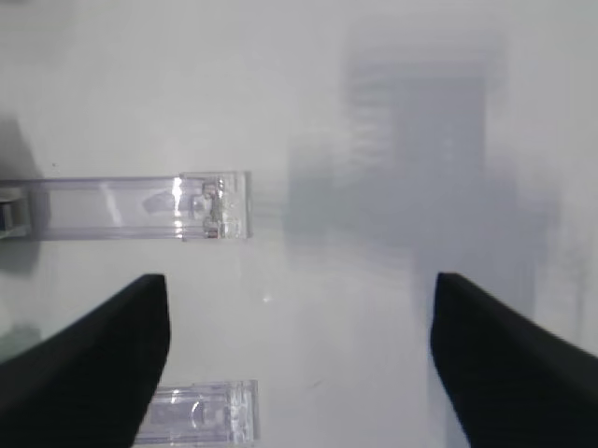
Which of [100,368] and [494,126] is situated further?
[494,126]

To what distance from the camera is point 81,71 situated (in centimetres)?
23.9

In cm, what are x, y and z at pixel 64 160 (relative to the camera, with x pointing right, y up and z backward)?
(-12.7, 2.7, -24.6)

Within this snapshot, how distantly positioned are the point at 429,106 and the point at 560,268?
0.12m

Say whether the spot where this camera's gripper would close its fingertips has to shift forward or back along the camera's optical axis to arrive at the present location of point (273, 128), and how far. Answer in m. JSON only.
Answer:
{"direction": "forward", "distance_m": 0.121}

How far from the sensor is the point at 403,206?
9.90 inches

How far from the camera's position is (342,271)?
0.26 m

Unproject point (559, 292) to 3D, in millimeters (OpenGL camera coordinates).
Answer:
(146, -47, -261)

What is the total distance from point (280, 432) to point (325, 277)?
100 millimetres

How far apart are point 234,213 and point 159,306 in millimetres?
140

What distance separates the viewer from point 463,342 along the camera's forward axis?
0.336ft

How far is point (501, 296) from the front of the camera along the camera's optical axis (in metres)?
0.26

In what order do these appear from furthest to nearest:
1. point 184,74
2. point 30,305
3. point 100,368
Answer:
point 30,305
point 184,74
point 100,368

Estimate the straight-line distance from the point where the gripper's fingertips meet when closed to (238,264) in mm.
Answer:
138

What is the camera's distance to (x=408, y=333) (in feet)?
0.87

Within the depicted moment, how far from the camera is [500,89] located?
0.790 feet

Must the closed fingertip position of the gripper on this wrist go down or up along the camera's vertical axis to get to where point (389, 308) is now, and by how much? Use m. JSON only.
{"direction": "down", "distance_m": 0.032}

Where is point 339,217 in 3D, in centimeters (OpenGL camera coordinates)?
(2.1, -0.4, -25.2)

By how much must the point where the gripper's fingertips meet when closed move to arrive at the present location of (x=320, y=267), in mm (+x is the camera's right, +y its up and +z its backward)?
(11, -8, -135)

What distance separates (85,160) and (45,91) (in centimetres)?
4.0

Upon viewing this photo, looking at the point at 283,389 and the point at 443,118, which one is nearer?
the point at 443,118

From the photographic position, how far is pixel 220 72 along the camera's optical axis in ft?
0.78

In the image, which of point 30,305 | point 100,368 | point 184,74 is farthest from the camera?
point 30,305

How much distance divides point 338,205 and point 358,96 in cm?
5.9

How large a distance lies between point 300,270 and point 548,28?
0.595 feet

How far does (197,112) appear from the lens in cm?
24.2
